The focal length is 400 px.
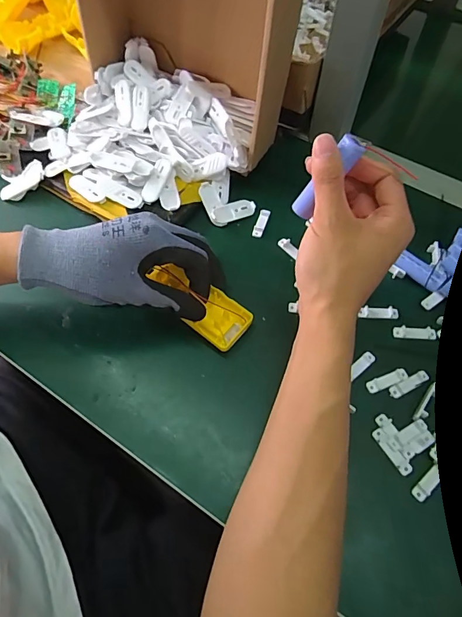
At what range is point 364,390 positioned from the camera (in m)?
0.332

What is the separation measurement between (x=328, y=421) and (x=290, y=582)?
89mm

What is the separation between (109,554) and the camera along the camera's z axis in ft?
1.258

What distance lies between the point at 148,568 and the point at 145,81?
49.6 cm

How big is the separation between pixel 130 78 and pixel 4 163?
16.7cm

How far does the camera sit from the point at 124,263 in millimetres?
303

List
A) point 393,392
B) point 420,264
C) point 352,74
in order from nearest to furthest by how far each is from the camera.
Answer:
1. point 393,392
2. point 420,264
3. point 352,74

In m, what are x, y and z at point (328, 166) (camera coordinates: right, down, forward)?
(0.065, -0.095, 0.269)

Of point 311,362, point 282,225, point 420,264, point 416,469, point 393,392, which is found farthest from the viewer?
point 282,225

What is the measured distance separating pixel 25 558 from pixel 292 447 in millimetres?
282

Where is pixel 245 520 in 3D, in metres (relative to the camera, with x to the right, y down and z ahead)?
(0.009, 0.130, 0.247)

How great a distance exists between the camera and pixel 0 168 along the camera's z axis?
449mm

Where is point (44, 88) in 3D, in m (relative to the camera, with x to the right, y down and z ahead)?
(-0.230, -0.271, 0.496)

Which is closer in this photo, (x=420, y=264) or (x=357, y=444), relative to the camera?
(x=357, y=444)

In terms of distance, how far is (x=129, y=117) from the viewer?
44.6 cm

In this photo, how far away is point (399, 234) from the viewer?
270 mm

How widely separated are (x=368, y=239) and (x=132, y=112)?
1.039 feet

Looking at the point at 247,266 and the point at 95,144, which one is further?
the point at 95,144

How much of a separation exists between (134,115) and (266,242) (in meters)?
0.206

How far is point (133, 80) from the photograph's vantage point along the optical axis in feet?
1.458

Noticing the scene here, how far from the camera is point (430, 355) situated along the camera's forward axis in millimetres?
344

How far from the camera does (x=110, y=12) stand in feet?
1.380

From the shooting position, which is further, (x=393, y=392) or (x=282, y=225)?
(x=282, y=225)
